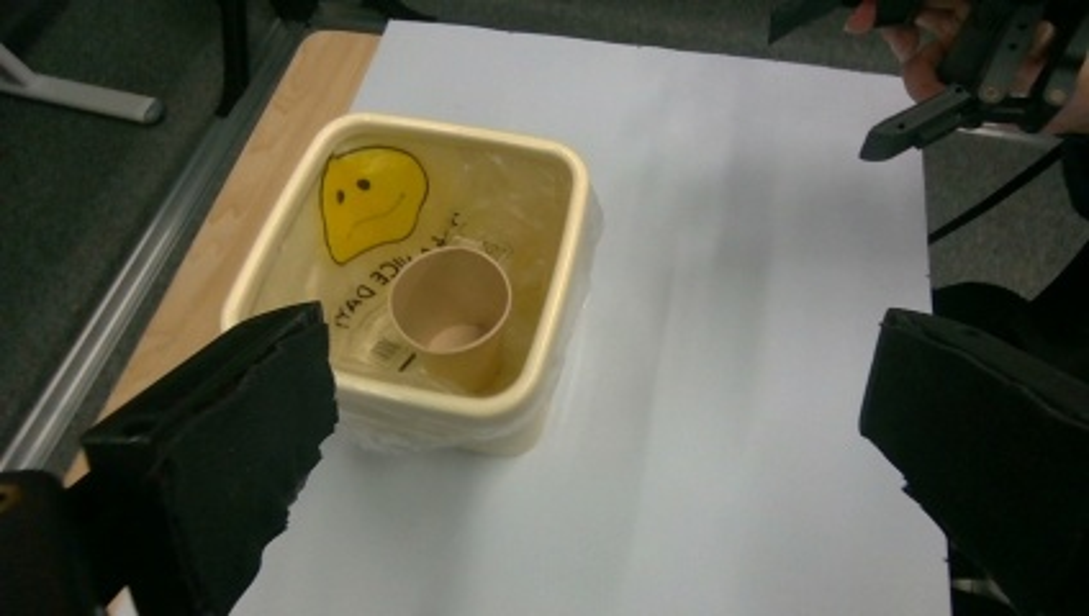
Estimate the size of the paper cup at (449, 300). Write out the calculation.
Physical size ≈ 8.3 cm
Edges: (436, 378), (459, 246)
Size in pixels = √((459 − 436)² + (378 − 246)²) = 134 px
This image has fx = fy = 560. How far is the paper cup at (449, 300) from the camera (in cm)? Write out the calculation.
Distance from the camera = focal length × physical size / size in pixels = 560 × 8.3 / 134 = 34.7 cm
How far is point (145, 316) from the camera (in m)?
1.17
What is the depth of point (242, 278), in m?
0.27
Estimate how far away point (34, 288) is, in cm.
121.7
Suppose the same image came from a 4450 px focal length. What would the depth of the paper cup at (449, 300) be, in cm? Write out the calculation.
Distance from the camera = focal length × physical size / size in pixels = 4450 × 8.3 / 134 = 275.6 cm
